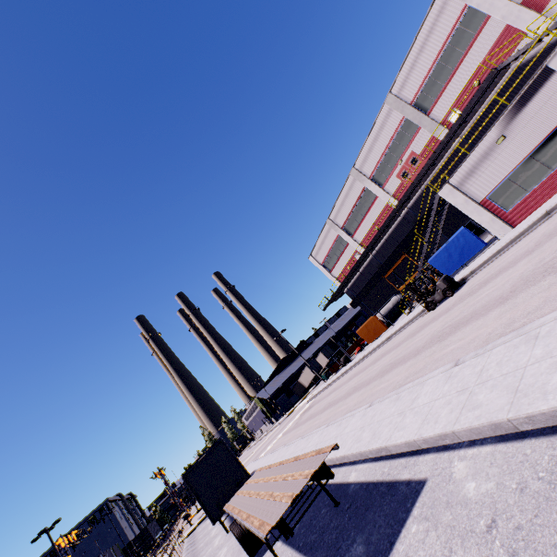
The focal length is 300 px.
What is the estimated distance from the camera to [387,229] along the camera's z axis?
3350cm

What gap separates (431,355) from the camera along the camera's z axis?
11.6 meters

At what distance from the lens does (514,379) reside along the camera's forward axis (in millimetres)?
5158

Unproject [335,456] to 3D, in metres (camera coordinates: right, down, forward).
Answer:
(2.02, 6.19, 10.37)

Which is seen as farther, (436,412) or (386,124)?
(386,124)

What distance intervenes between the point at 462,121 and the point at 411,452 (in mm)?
25043

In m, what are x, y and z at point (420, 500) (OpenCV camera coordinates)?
(2.68, 4.13, 5.52)

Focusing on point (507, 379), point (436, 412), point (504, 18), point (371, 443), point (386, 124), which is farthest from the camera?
point (386, 124)

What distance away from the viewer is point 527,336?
5959 millimetres

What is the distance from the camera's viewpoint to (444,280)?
18.1m

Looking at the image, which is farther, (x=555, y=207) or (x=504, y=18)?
(x=504, y=18)

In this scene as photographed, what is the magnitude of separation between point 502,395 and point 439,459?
2033 mm

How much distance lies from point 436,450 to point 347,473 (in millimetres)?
4308

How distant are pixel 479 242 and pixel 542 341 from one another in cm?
1732

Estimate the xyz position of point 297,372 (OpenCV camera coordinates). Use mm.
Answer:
(5311, 24836, 79016)

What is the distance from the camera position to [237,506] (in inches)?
410

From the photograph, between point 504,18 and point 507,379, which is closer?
point 507,379

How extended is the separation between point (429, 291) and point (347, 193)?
19429 mm

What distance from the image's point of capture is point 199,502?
15285mm

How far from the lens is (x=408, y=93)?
25.6 m

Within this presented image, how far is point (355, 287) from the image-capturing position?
42.3m

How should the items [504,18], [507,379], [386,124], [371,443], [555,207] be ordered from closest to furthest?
1. [507,379]
2. [371,443]
3. [555,207]
4. [504,18]
5. [386,124]

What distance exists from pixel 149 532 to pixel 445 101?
72.2 m
